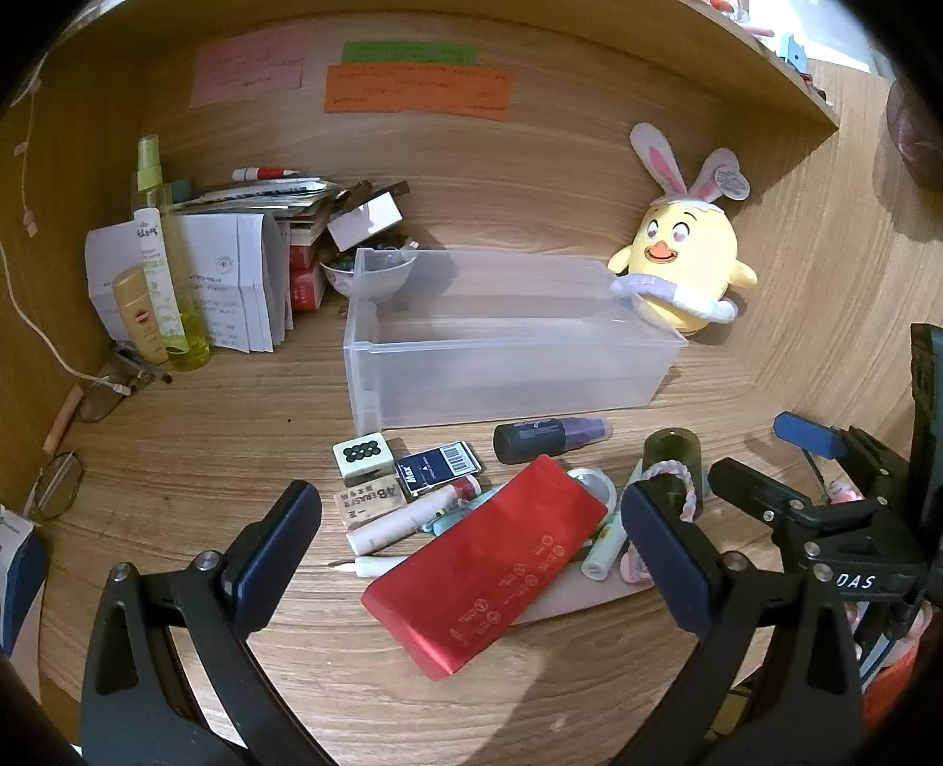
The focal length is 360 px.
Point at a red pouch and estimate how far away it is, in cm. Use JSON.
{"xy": [484, 566], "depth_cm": 15.4}
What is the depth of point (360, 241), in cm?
33.7
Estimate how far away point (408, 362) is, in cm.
20.9
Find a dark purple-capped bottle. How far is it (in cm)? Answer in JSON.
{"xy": [549, 439], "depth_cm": 23.3}
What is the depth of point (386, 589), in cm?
13.6
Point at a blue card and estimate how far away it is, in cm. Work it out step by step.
Location: (439, 466)
Edges: (400, 479), (475, 453)
Size in the image = √((475 − 400)² + (479 − 453)²) = 79 px
True size ≈ 5.2 cm
Depth = focal length × true size / size in the image = 360 × 5.2 / 79 = 23.7 cm
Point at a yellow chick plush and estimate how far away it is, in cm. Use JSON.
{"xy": [687, 266], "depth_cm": 34.6}
